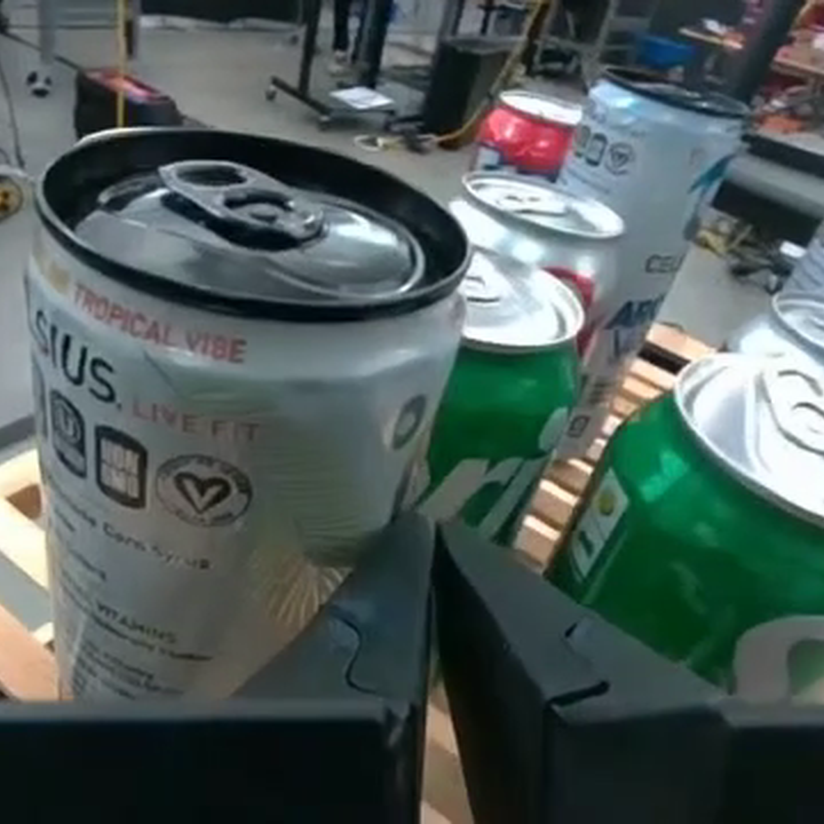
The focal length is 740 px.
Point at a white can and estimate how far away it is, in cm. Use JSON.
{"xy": [225, 436], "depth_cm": 9.8}
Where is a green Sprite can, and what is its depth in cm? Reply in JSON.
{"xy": [742, 532], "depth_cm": 13.1}
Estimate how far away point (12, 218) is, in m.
2.534
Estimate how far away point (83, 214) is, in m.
0.103
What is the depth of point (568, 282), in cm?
21.9
